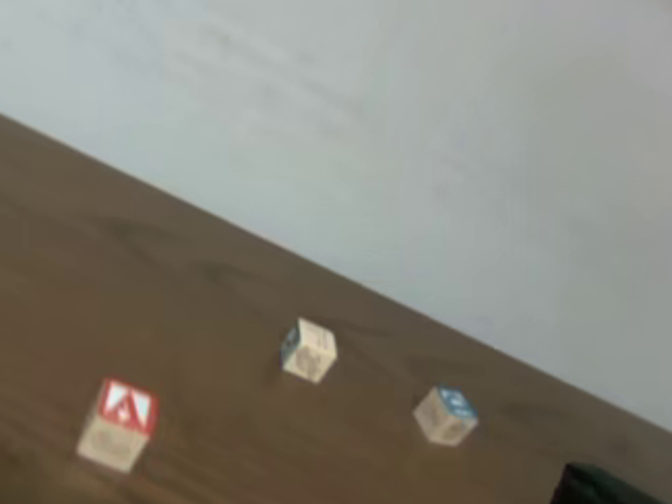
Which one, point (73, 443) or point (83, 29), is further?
point (83, 29)

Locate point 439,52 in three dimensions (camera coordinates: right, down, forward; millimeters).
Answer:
(89, -178, 619)

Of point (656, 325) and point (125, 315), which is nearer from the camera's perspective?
point (125, 315)

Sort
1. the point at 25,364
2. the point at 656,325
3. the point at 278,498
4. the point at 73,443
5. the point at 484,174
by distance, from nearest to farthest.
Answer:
the point at 73,443 → the point at 25,364 → the point at 278,498 → the point at 484,174 → the point at 656,325

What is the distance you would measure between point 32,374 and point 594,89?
547mm

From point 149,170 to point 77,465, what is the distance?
363 mm

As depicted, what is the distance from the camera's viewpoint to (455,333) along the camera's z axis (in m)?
0.709

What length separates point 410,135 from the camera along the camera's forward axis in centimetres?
64.9

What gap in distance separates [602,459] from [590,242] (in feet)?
0.696

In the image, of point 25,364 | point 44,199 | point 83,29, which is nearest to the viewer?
point 25,364

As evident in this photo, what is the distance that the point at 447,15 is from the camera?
0.607 m

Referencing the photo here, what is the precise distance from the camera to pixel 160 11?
1.869 ft

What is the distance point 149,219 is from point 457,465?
0.311m

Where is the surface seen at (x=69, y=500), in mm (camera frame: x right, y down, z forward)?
(-127, 119, 303)

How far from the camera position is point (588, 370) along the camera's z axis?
31.37 inches

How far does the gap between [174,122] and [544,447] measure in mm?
440

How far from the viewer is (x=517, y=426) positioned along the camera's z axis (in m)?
0.621

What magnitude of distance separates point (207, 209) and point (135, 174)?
7.8cm

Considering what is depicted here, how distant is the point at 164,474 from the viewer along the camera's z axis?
1.147 ft

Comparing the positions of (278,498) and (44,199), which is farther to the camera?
(44,199)

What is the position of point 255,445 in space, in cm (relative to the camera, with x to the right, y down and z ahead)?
(-5.0, 11.9, 40.8)

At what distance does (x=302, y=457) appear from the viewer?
42.4cm

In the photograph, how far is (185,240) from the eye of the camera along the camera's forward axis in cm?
56.0
